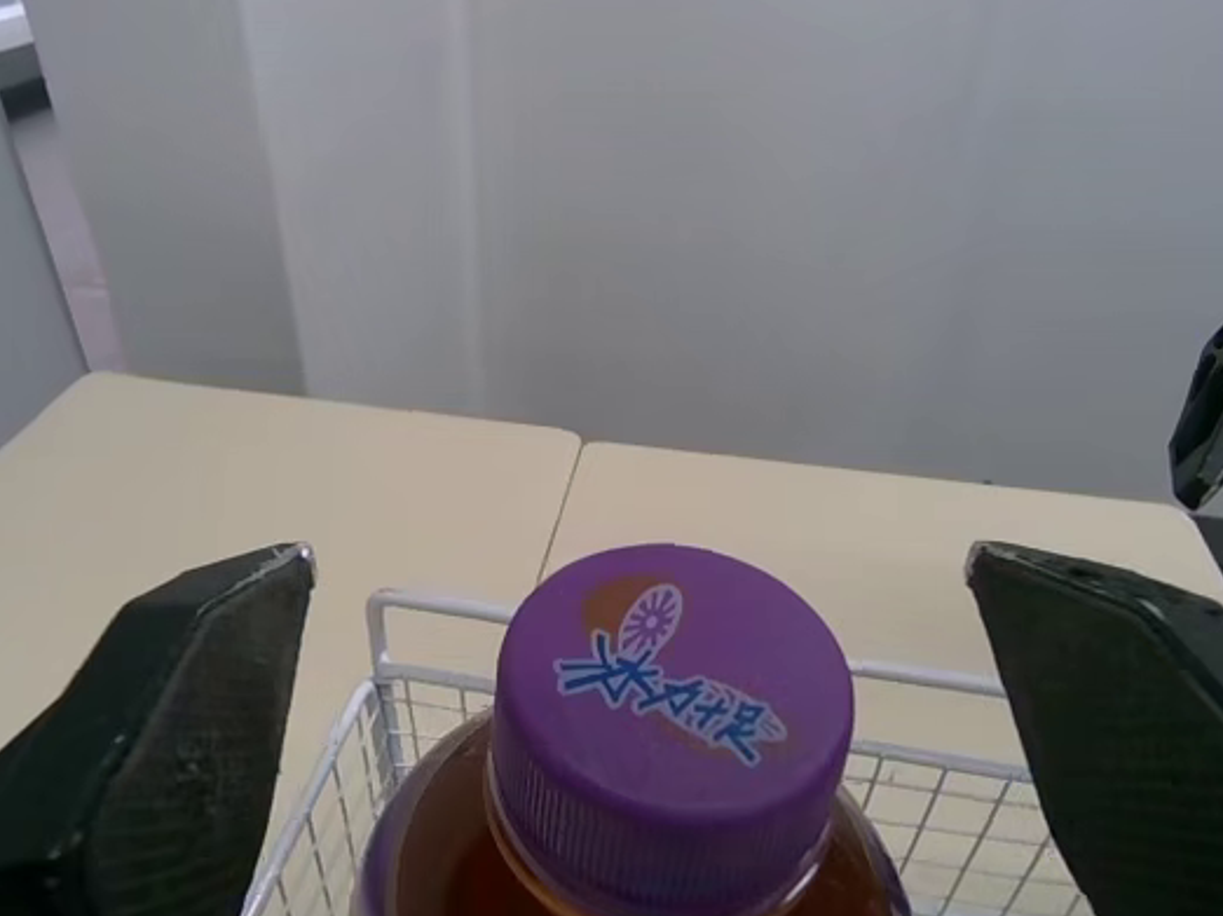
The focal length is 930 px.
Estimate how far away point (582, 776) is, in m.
0.064
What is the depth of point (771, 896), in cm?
7.0
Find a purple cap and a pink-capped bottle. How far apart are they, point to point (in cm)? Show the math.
Purple cap: at (673, 692), depth ≈ 6.8 cm
Pink-capped bottle: at (633, 858), depth ≈ 6.6 cm
Difference in the image plane ≈ 1.2 cm
Depth difference = 6.8 - 6.6 = 0.2 cm
Distance = √(difference in the image plane² + depth difference²) = √(1.2² + 0.2²) = 1.2 cm
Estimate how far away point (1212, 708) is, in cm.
6.4
